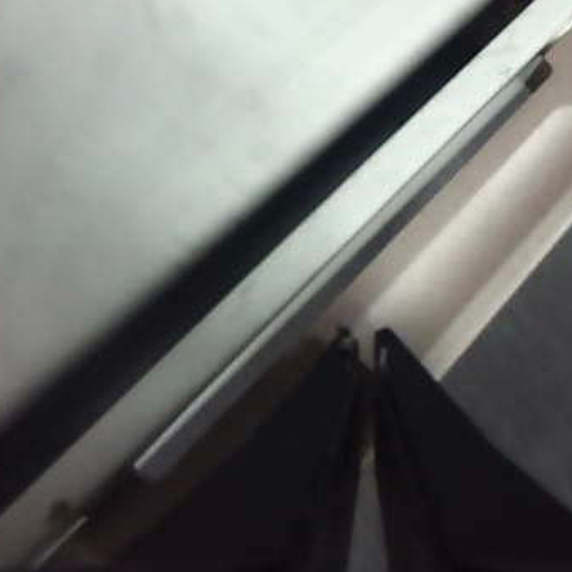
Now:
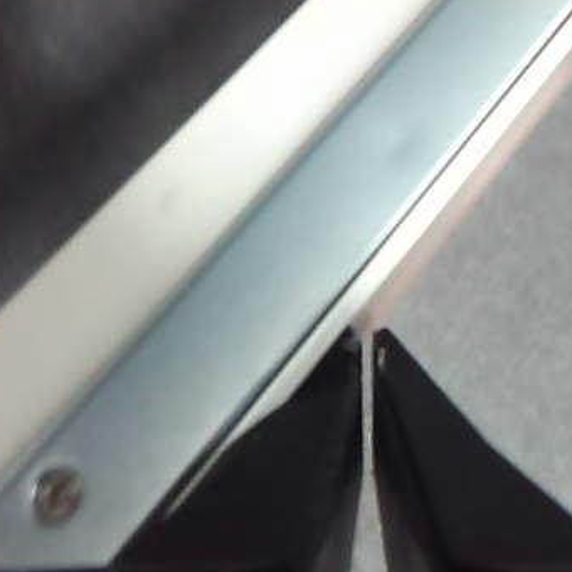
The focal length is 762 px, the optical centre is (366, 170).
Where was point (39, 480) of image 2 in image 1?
out of view
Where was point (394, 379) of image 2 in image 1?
on the gripper
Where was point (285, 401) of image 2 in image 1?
moved
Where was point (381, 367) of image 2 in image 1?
on the gripper
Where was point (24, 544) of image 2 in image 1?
out of view
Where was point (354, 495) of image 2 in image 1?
on the gripper
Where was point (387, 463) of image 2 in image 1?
on the gripper
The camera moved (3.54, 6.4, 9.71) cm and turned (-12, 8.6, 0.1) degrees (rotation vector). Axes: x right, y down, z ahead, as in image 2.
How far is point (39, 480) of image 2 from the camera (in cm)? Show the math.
Same point in image 1: out of view, so can't triangulate
Depth by eye: about 9.8 cm
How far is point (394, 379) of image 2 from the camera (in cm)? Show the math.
Same point in image 1: it moves with the camera, so can't triangulate
Depth by eye: about 10.0 cm
